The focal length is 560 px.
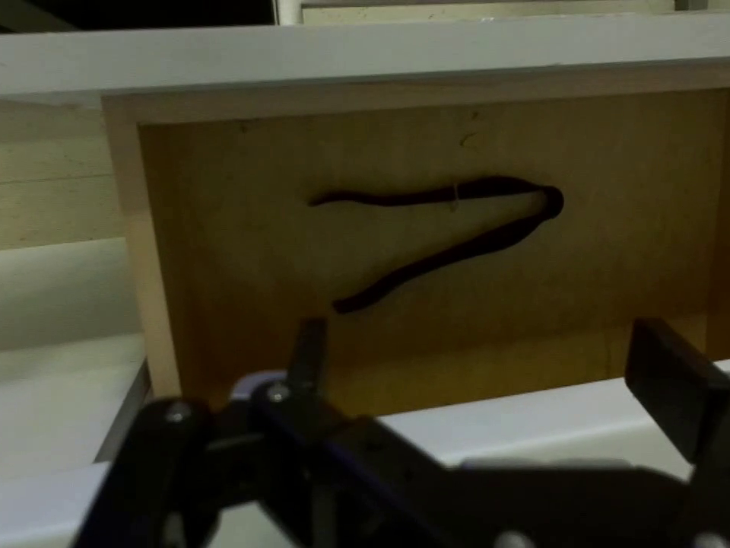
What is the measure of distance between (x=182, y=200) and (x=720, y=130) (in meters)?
0.36

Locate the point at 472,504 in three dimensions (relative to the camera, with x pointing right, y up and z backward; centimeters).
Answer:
(1.5, -3.1, -7.5)

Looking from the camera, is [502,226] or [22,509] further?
[502,226]

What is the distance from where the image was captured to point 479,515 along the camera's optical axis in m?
0.07

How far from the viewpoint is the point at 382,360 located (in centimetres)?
37.6

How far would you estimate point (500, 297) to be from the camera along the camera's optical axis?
38.4cm

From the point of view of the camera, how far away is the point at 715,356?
42.0 cm

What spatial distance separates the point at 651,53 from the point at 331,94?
134 millimetres

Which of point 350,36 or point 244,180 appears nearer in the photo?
point 350,36

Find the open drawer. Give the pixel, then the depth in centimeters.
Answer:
(141, 251), 24.1 centimeters

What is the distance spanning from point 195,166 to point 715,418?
285mm

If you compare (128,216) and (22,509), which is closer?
(22,509)

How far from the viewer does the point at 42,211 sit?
90.4 centimetres

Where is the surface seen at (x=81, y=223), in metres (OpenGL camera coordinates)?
(-0.463, 0.083, -0.919)

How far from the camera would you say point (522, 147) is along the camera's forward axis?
0.36 metres

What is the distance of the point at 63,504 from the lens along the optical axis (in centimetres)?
20.3

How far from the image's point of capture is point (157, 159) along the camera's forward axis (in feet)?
0.88

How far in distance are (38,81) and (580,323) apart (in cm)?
35.6
